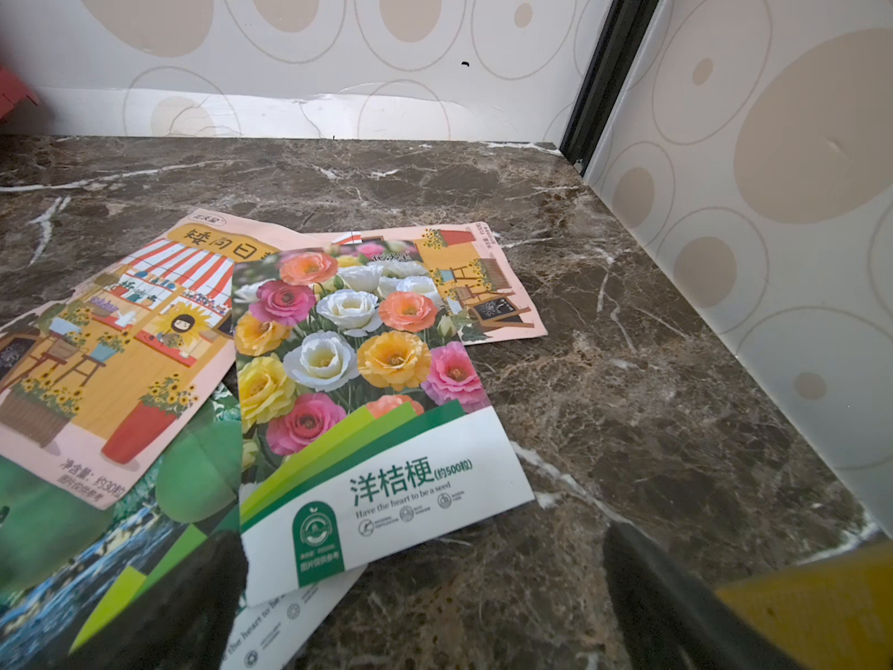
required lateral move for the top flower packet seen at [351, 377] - Left
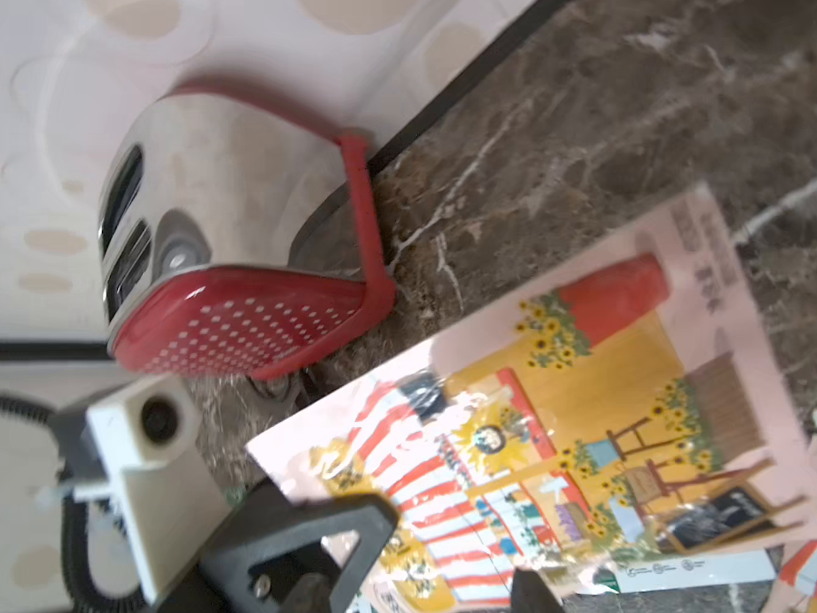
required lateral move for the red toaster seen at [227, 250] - Left
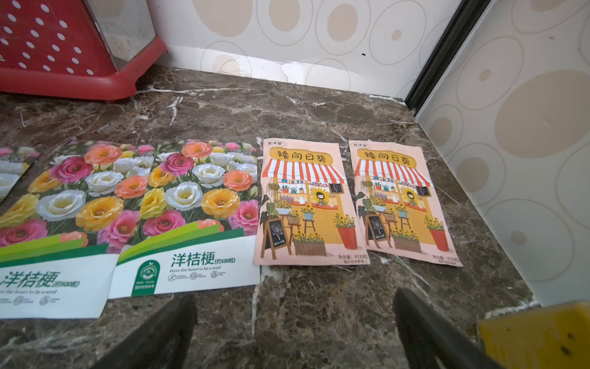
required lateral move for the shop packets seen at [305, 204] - Right
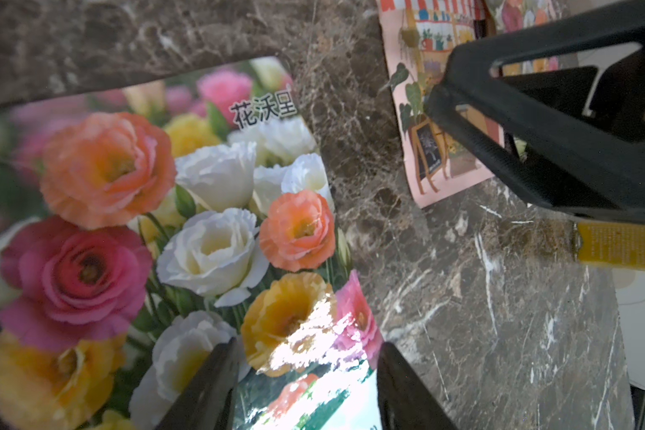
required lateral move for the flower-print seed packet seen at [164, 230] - Left
